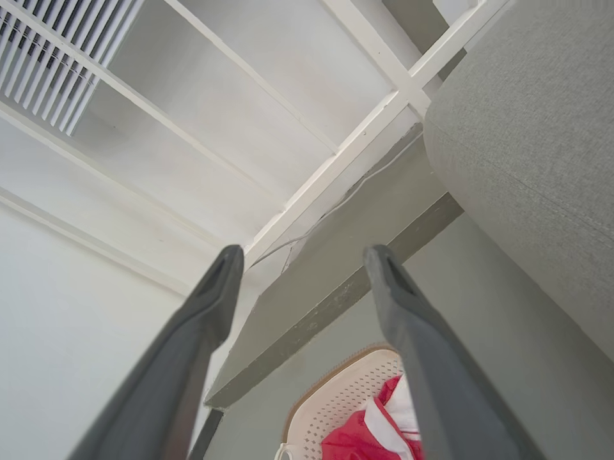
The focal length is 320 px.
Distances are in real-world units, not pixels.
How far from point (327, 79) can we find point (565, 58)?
2.359ft

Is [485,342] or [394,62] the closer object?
[485,342]

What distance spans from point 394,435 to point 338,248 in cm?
47.2

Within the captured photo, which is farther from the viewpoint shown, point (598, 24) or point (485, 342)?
point (485, 342)

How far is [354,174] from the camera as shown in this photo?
3.304 feet

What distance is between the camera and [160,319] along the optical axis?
887mm

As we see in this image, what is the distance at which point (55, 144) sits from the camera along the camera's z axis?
2.170 feet

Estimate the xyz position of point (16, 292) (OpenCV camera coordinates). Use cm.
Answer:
(-70.0, 15.1, 70.7)

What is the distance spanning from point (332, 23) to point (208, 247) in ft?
2.417

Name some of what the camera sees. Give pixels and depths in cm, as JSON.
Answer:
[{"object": "basket", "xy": [346, 395], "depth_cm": 54.4}]

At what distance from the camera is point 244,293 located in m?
1.039

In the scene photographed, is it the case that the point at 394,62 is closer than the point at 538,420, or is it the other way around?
the point at 538,420

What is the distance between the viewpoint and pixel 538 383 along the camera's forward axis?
16.79 inches

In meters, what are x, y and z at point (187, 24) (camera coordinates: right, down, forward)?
(-0.306, -0.528, 0.772)

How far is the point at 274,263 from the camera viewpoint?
1.108 meters

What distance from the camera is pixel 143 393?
0.188 ft

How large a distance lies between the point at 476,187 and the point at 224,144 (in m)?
0.777

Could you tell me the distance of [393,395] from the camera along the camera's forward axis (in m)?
0.517
